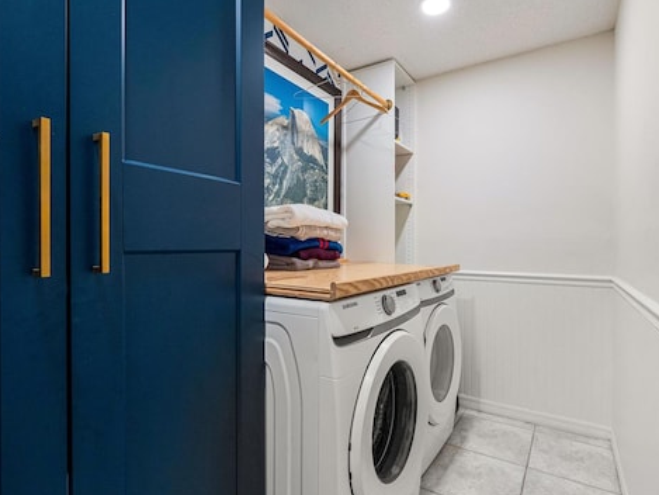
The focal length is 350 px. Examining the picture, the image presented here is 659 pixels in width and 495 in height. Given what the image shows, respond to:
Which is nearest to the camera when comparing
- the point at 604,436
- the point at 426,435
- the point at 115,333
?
the point at 115,333

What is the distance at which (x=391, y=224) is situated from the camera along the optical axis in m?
2.18

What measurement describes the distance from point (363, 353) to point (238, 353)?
0.35 meters

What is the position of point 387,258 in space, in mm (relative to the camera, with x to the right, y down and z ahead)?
(374, 67, 2208)

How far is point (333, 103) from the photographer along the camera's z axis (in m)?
2.27

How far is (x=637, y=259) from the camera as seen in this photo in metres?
1.20

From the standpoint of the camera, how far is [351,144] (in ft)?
7.58

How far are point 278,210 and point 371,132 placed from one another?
3.47ft

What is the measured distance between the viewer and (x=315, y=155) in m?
2.13

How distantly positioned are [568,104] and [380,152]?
1108mm

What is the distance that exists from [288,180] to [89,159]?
1361 mm

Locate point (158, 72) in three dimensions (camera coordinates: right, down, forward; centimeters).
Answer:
(-34, -35, 74)

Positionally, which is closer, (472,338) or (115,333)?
(115,333)

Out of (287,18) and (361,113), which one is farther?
(361,113)

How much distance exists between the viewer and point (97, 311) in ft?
2.13

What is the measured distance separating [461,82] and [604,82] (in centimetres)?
79

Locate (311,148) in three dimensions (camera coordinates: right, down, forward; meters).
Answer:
(-0.10, -0.59, 2.09)

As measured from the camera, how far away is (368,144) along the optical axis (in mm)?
2250

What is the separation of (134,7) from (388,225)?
5.57 ft

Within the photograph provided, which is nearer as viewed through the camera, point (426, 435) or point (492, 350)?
point (426, 435)

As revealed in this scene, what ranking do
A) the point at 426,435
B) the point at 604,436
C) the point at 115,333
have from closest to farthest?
the point at 115,333 < the point at 426,435 < the point at 604,436

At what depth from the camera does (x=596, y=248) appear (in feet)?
6.17

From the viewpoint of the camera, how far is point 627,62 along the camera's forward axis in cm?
140
